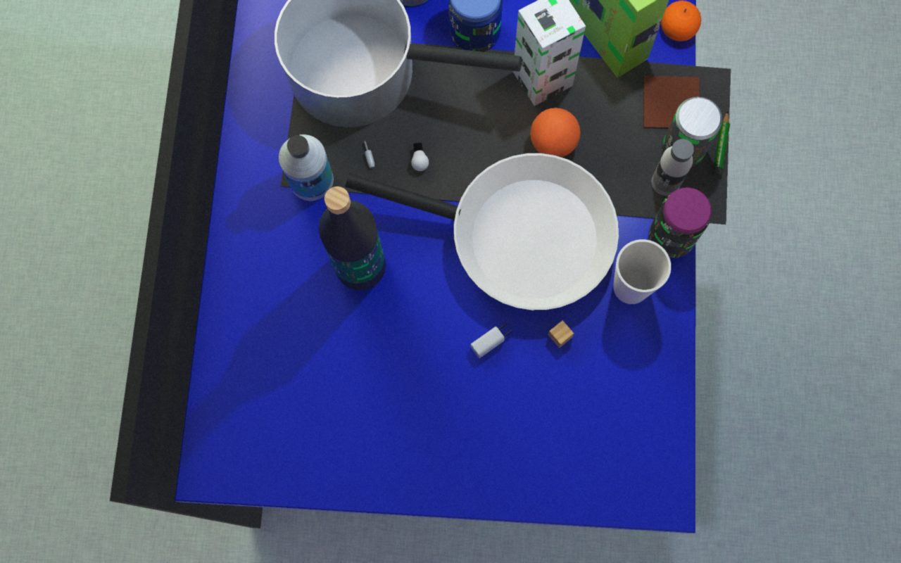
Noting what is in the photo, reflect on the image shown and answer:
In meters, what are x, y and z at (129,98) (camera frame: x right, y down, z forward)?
(-0.782, -0.447, 2.601)

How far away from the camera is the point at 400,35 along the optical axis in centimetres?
167.6

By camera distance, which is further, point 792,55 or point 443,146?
point 792,55

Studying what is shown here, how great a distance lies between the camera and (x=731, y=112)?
2.567 meters

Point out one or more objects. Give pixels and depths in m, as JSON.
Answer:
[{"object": "can", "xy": [695, 126], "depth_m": 1.511}, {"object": "pot", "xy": [358, 58], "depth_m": 1.676}]

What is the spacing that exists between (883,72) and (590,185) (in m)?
1.362

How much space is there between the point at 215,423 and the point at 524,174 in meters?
0.586

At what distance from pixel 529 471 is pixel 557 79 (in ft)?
1.912

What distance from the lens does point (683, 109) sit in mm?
1518

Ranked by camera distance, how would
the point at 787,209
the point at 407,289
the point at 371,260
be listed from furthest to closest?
the point at 787,209, the point at 407,289, the point at 371,260

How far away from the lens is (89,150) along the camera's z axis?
2566 mm

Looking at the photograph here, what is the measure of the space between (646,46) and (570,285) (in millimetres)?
383

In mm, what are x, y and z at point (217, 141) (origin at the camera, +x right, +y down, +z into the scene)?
(-389, -233, 1779)

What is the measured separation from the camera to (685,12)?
163.1 cm

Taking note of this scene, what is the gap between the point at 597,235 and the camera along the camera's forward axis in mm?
1591

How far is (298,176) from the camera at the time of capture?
5.000 feet

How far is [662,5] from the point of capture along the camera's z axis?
1.504 meters

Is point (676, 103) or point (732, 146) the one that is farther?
point (732, 146)
